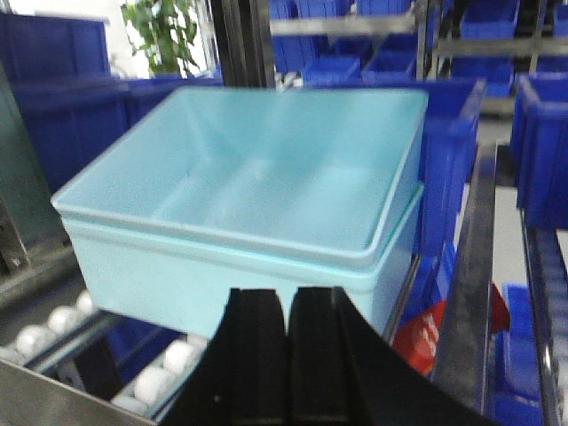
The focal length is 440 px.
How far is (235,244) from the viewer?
33.0cm

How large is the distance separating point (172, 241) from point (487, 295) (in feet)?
0.965

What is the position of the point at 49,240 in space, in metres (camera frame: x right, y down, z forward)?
(-0.296, 0.053, 0.559)

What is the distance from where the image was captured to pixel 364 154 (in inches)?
19.47

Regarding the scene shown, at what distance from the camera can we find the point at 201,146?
573 millimetres

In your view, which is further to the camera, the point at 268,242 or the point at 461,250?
the point at 461,250

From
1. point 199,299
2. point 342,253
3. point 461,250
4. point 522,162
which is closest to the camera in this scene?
point 342,253

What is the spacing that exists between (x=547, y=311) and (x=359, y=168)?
24.6cm

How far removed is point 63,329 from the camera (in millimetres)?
471

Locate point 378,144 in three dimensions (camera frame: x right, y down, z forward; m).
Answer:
(0.104, -0.059, 0.481)

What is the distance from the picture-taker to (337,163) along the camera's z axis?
515 mm

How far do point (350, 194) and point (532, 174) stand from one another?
0.293 m

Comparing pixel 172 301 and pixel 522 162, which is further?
pixel 522 162

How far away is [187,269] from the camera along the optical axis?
1.205 ft

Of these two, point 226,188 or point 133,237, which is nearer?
point 133,237

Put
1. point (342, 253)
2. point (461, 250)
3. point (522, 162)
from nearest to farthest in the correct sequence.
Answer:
point (342, 253), point (461, 250), point (522, 162)

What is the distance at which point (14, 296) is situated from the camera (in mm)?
501

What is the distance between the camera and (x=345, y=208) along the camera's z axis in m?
0.472

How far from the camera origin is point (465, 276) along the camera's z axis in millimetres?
445

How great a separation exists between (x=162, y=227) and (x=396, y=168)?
10.43 inches

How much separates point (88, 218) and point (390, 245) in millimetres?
258

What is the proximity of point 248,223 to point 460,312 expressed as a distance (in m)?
0.233

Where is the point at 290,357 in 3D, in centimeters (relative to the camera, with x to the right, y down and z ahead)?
(0.1, 3.3, 9.1)
